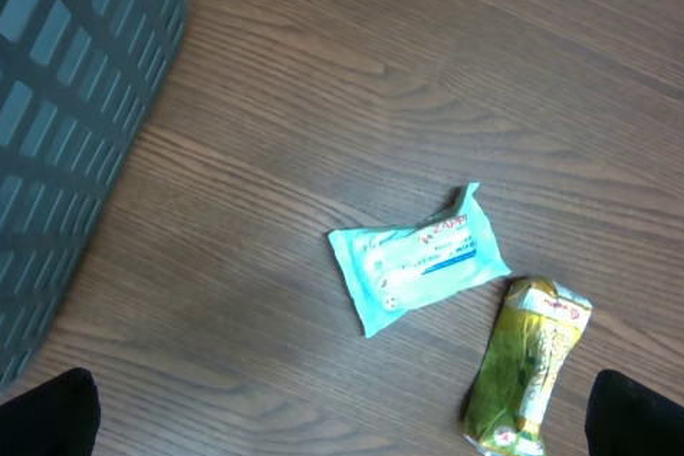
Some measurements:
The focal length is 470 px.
Query: For alignment with the teal packet, what lateral step should the arm take?
[a] right: 55 millimeters [b] left: 55 millimeters
Result: [a]
